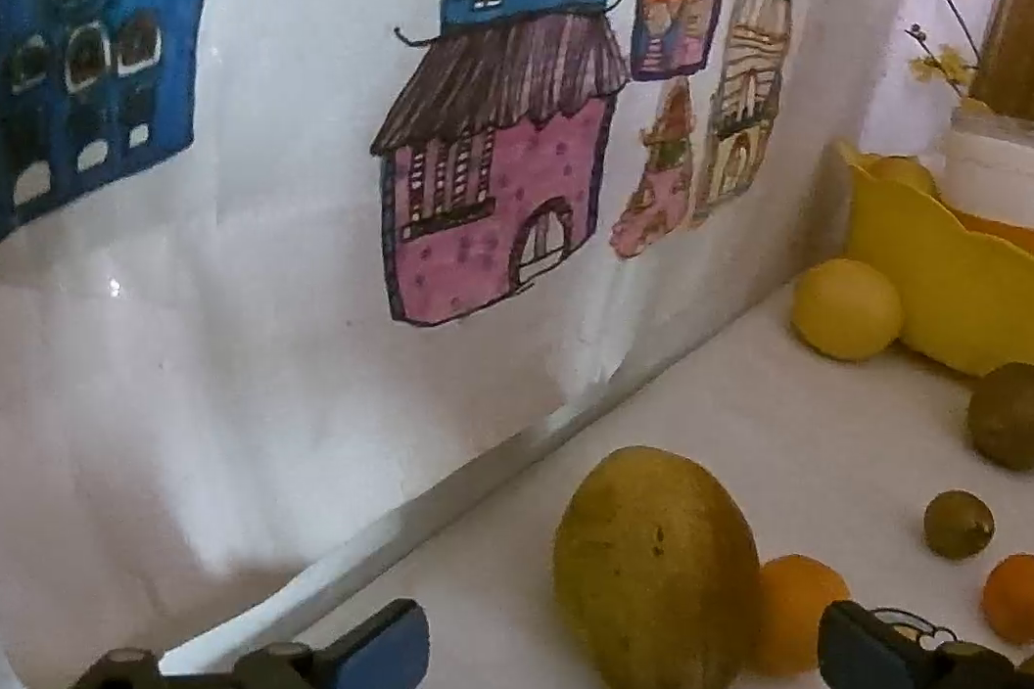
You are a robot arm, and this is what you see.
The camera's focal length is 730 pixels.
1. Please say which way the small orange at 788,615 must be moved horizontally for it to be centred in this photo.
left
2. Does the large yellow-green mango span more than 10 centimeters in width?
no
